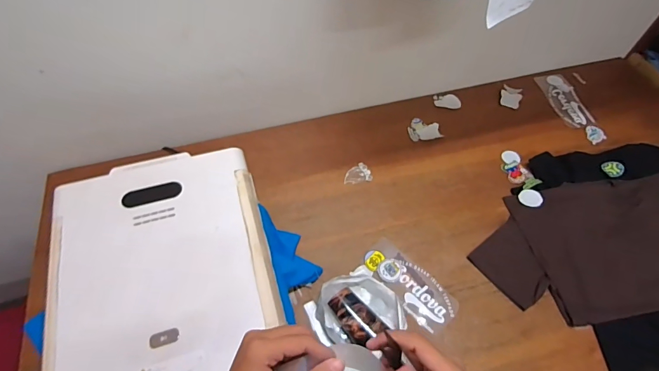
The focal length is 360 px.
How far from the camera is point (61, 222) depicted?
2.400 ft

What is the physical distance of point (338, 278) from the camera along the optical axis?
0.834 m

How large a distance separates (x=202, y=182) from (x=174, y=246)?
0.152 m

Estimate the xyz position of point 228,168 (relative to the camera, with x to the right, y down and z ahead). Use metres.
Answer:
(-0.227, -0.039, 0.814)

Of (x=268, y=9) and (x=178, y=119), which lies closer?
(x=268, y=9)

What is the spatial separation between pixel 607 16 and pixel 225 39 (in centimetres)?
132.6

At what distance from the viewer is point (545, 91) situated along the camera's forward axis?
125.6 cm

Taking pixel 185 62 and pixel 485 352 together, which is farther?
pixel 185 62

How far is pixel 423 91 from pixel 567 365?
34.55 inches

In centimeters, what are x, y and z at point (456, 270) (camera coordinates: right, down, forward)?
(31.8, 21.3, 90.0)

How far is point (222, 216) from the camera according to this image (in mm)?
755

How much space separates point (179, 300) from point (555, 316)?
32.65 inches

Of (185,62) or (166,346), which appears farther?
(185,62)

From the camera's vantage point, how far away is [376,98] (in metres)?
1.257

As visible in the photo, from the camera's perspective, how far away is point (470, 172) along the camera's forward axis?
3.483 feet

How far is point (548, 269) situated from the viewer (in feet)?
2.910

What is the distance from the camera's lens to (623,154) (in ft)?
3.535

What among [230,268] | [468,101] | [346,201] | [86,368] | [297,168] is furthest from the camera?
[468,101]

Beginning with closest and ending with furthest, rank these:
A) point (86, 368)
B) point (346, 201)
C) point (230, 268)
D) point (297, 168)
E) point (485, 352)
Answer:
point (86, 368) < point (230, 268) < point (485, 352) < point (346, 201) < point (297, 168)

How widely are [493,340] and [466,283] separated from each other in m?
0.136

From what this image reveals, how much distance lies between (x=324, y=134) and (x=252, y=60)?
30.9 cm

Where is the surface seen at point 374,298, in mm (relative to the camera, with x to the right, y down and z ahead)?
(105, 265, 841)

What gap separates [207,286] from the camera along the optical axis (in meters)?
0.705
